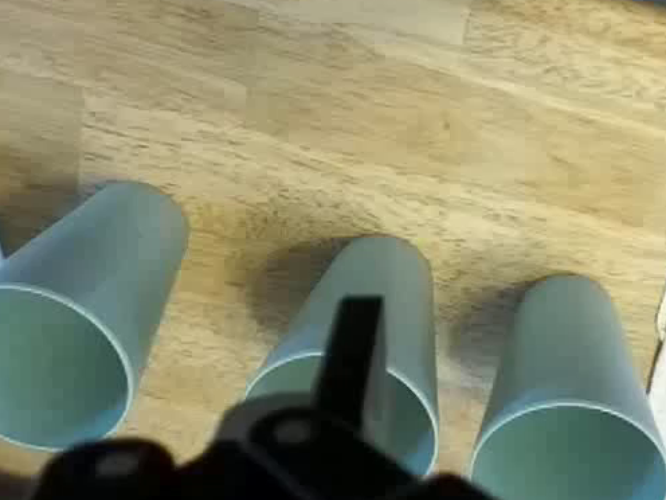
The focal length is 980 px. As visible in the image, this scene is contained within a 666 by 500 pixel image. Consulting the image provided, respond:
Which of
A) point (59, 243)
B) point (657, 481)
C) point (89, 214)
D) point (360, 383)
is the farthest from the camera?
point (89, 214)

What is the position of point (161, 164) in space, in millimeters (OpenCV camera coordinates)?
(-88, -45, 534)

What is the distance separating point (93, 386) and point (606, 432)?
25.0cm

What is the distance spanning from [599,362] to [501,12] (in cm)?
16.9

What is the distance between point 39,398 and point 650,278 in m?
0.311

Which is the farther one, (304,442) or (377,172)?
(377,172)

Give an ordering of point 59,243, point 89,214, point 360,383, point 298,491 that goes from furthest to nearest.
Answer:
point 89,214 → point 59,243 → point 360,383 → point 298,491

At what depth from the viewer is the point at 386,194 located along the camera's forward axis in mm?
517

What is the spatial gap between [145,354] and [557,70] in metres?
0.233

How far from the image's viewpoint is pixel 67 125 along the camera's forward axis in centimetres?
53.3

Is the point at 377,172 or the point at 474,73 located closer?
the point at 474,73

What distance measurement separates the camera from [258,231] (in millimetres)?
544

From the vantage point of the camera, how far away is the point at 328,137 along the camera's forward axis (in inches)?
19.95

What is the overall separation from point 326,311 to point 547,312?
0.366ft

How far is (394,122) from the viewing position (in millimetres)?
495

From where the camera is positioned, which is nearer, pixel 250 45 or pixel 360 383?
pixel 360 383

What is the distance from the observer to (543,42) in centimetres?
45.7

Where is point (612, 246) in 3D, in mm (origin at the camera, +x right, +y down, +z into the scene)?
(147, -2, 505)

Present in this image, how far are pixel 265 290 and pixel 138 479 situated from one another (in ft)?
1.490

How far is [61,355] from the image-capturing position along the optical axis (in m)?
0.508

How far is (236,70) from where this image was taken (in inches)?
19.59

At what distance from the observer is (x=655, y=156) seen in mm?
474

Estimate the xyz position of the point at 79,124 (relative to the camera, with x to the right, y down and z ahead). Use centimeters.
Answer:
(-12.9, -6.6, 53.2)
